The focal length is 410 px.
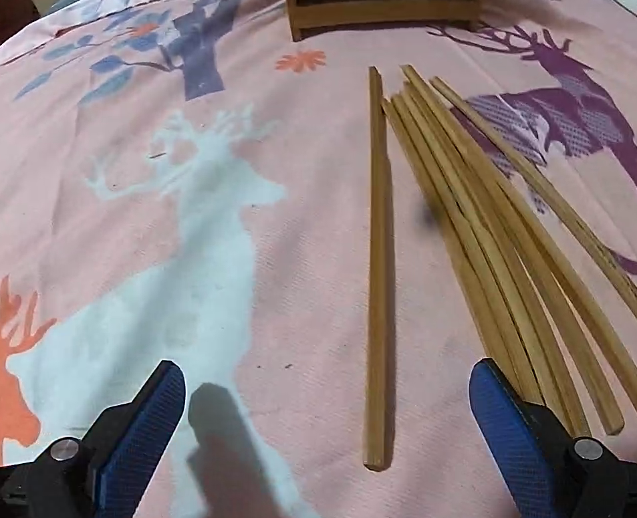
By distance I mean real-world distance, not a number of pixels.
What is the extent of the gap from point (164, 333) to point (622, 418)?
0.16m

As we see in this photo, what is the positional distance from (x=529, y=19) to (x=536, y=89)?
11.3 centimetres

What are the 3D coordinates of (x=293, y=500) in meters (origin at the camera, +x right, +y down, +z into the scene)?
(-0.008, 0.070, 0.105)

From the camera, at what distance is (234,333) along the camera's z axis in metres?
0.14

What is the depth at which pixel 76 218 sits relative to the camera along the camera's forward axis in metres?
0.17

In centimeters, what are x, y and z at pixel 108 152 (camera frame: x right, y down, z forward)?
(-11.3, -5.7, 19.6)

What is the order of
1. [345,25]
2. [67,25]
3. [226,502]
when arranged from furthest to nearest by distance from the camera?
1. [67,25]
2. [345,25]
3. [226,502]

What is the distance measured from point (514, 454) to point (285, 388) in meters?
0.07

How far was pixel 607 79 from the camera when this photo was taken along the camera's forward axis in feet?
0.68

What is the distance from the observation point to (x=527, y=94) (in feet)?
0.66

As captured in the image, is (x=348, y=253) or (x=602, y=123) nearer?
(x=348, y=253)

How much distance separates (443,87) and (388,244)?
0.364 feet

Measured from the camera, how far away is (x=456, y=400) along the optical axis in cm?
11.9

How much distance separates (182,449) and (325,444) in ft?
0.15

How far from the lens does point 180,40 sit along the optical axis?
254 mm

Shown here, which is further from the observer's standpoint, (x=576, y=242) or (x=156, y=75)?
(x=156, y=75)

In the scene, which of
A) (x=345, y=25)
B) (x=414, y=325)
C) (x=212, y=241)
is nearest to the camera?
(x=414, y=325)

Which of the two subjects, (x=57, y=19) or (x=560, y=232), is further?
(x=57, y=19)

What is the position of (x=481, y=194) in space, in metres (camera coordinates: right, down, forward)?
(0.067, -0.026, 0.158)

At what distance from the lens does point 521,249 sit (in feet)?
0.47

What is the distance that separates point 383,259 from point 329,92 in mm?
110

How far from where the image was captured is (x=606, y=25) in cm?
26.2

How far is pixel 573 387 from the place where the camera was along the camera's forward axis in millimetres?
114
